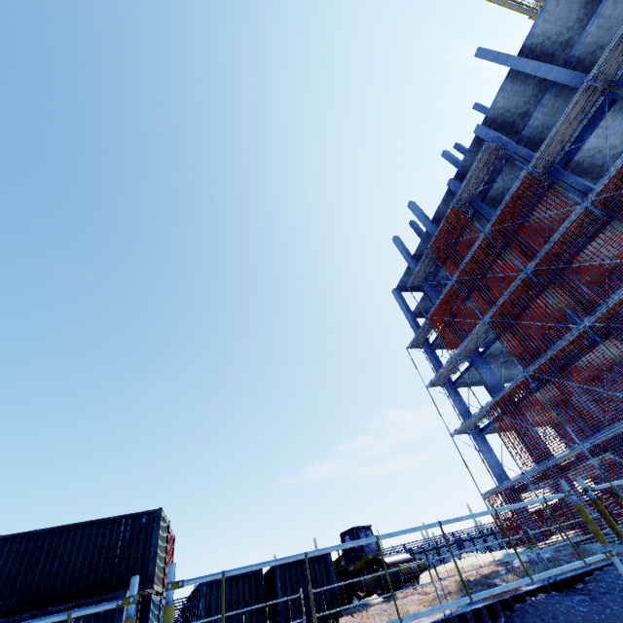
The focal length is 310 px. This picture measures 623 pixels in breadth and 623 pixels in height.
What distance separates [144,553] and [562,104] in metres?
31.5

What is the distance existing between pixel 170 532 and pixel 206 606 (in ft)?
17.0

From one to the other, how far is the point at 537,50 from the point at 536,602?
28707 millimetres

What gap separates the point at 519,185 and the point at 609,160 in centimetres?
504

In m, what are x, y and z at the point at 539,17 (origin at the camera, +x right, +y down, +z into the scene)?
(13.79, -17.78, 18.81)

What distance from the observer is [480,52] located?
2269cm

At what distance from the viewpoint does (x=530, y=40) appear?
19531 millimetres

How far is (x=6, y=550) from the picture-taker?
11461 millimetres

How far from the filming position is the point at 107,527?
40.8 ft

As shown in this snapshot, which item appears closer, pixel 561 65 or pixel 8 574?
pixel 8 574

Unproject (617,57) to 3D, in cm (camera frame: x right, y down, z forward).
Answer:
(1380, -1143, 1404)

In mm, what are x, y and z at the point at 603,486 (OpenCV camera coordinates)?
(3175, 1903, 3393)

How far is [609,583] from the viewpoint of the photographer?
377 inches

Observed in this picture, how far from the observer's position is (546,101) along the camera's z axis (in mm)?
18484

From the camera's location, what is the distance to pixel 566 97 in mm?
18547

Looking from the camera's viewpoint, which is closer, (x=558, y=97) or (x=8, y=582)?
(x=8, y=582)

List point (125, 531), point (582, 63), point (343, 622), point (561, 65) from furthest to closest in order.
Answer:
1. point (561, 65)
2. point (582, 63)
3. point (125, 531)
4. point (343, 622)

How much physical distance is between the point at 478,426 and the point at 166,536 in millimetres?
20267

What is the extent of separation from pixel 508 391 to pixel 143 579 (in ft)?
64.7

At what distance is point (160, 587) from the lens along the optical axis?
41.4 ft

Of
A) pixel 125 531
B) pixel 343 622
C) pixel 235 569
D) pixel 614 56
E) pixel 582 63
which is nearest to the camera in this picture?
pixel 235 569

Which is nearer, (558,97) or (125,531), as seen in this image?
(125,531)

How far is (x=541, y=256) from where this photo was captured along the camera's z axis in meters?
16.4
